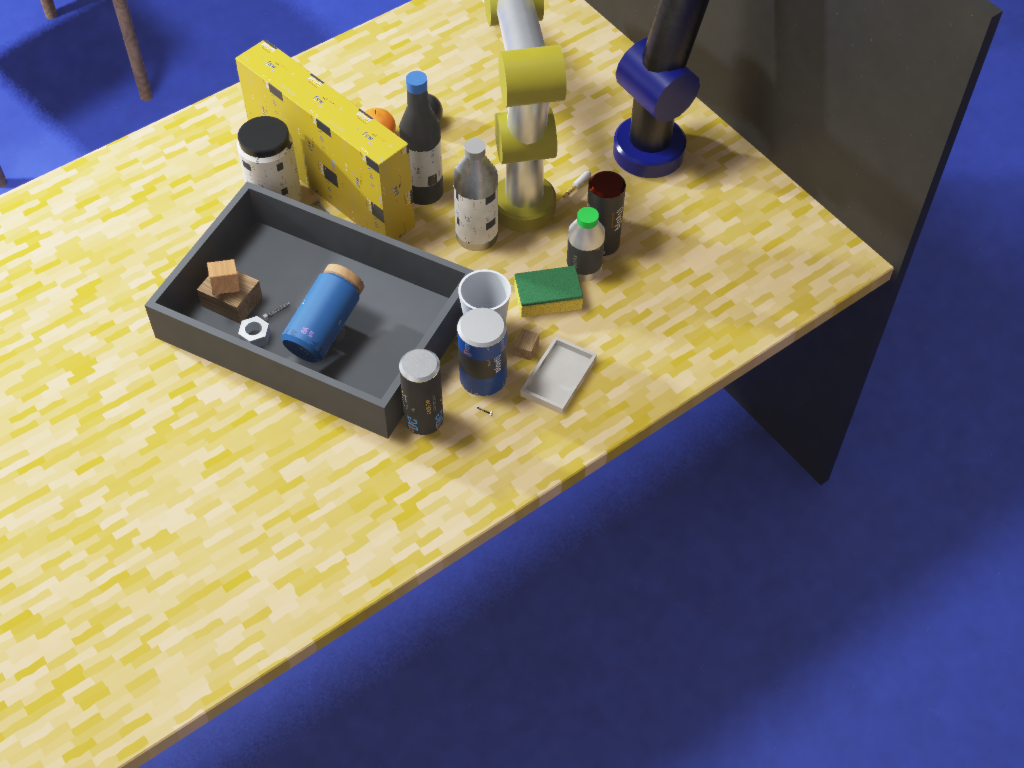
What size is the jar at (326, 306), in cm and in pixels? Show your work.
True size ≈ 14.0 cm
Endpoints: (296, 355), (350, 270)
Size in the image = sqrt((350 - 296)^2 + (355 - 270)^2) = 101 px
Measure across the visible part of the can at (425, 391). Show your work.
True size ≈ 5.1 cm
Endpoints: (402, 393), (441, 390)
Size in the image = sqrt((441 - 402)^2 + (393 - 390)^2) = 39 px
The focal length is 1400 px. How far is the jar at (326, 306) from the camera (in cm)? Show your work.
Depth = focal length * true size / size in the image = 1400 * 14.0 / 101 = 194.1 cm
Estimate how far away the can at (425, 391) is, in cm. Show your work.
Depth = focal length * true size / size in the image = 1400 * 5.1 / 39 = 183.1 cm
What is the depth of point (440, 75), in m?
2.30
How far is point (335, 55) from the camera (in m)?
2.32
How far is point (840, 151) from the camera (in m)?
2.04
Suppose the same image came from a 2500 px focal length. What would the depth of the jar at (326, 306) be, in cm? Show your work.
Depth = focal length * true size / size in the image = 2500 * 14.0 / 101 = 346.5 cm
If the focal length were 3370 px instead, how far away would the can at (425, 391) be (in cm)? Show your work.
Depth = focal length * true size / size in the image = 3370 * 5.1 / 39 = 440.7 cm
